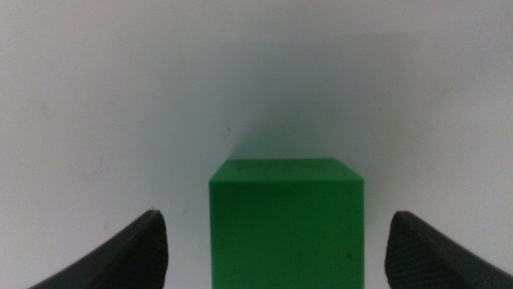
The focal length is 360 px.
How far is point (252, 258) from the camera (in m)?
0.118
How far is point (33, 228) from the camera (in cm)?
16.9
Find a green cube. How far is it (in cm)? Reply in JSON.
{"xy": [287, 201], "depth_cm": 11.7}
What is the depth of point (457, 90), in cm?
16.1
